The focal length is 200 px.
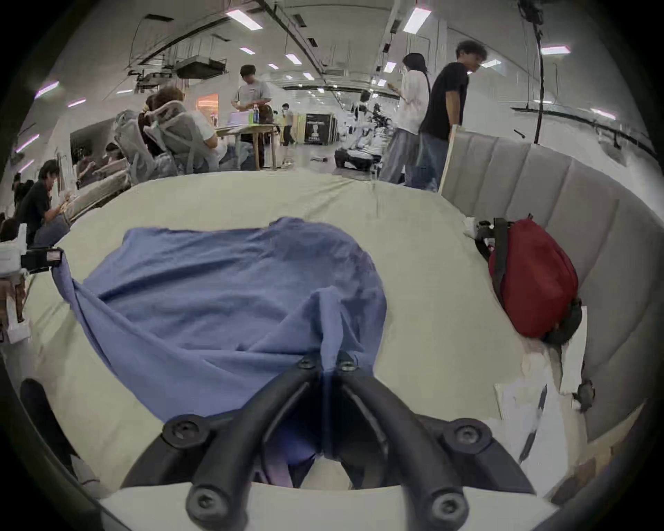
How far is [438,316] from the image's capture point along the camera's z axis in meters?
0.27

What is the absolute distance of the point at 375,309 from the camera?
0.25m

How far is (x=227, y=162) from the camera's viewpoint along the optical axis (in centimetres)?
127.1

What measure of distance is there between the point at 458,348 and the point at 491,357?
67mm

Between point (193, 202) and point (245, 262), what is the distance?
44.9 centimetres

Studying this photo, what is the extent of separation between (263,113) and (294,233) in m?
2.05

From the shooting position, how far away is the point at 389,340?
0.778 ft

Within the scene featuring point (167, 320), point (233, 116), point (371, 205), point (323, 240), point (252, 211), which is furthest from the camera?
point (233, 116)

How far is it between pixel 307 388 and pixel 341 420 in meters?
0.02

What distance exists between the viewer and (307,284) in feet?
0.97

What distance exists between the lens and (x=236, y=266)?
12.39 inches

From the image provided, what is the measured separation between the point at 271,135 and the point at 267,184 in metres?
1.84

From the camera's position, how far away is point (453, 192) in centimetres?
73.2

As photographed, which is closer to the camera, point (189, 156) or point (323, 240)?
point (323, 240)

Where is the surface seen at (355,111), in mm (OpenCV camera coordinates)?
(420, -2751, 2790)

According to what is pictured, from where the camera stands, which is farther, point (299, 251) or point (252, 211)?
point (252, 211)

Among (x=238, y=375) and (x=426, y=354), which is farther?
(x=426, y=354)

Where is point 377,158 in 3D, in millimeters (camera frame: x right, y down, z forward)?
(902, -2155, 3507)

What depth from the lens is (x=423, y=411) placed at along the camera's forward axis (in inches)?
6.43

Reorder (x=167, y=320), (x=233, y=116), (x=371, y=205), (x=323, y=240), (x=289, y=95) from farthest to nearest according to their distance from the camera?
(x=289, y=95) > (x=233, y=116) > (x=371, y=205) > (x=323, y=240) > (x=167, y=320)

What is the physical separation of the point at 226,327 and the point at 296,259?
0.16 meters

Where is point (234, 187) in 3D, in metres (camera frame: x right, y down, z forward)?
(-0.374, -0.300, 0.664)

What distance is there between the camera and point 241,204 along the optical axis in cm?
53.4
